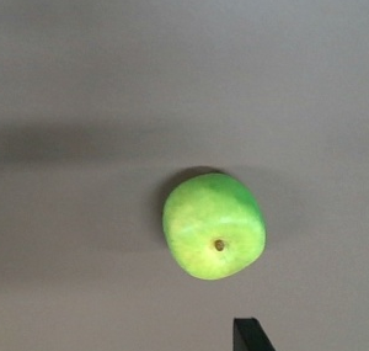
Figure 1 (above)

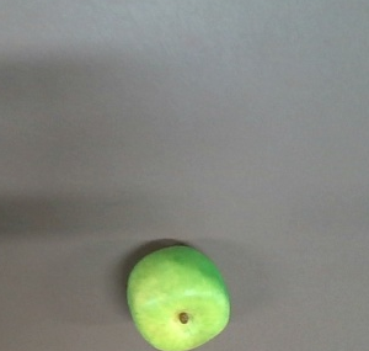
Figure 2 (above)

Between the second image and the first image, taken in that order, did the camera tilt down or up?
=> down
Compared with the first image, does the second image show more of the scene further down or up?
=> up
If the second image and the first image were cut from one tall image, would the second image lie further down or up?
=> up
